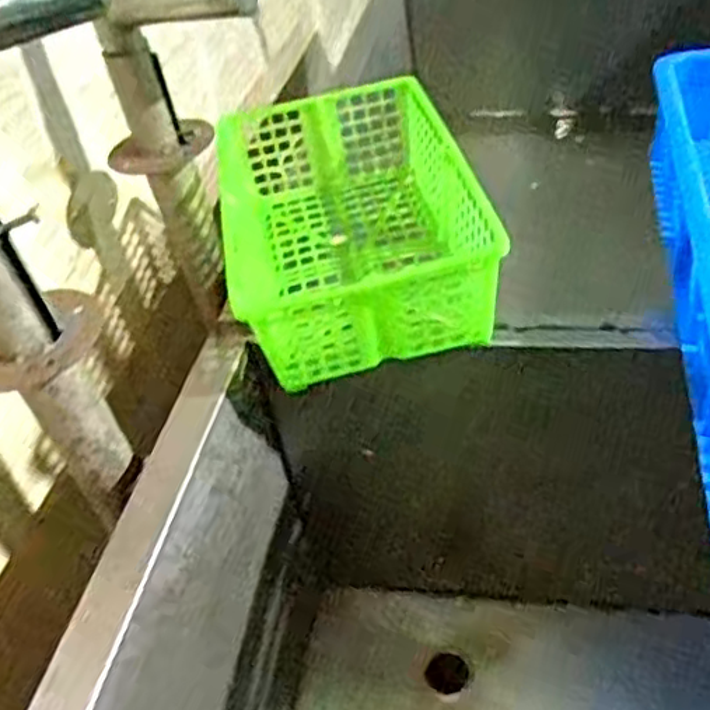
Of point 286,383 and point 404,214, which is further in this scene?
point 404,214

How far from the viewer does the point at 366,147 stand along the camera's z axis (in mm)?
858

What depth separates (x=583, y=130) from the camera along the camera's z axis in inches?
56.22

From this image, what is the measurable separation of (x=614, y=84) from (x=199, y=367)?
1.15 m

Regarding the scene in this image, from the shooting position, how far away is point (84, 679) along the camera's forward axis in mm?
495

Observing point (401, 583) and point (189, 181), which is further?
point (401, 583)

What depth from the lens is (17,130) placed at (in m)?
0.71

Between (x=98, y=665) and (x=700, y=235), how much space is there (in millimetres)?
510

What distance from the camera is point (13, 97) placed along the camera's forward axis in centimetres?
69.7

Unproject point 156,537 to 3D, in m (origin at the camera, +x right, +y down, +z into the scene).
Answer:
(-0.142, 0.130, 0.568)

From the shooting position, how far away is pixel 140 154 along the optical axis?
2.467ft

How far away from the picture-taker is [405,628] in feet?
2.89

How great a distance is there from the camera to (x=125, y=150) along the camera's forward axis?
75.1cm

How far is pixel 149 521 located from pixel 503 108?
49.76 inches

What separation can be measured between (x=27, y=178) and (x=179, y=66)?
1.271 feet

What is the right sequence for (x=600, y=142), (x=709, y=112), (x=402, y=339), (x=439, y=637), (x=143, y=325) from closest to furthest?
(x=402, y=339) < (x=709, y=112) < (x=439, y=637) < (x=143, y=325) < (x=600, y=142)

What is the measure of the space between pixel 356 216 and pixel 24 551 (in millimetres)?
462

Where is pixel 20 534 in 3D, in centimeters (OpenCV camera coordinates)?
(-31.9, 17.1, 75.9)

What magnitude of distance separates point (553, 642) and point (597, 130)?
0.98 metres

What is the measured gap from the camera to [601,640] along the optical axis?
86.0 cm

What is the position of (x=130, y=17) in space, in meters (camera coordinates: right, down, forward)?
(-0.188, -0.283, 0.661)

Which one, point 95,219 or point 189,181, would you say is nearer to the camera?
point 189,181

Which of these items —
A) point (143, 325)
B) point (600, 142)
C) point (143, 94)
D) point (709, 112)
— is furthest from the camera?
point (600, 142)
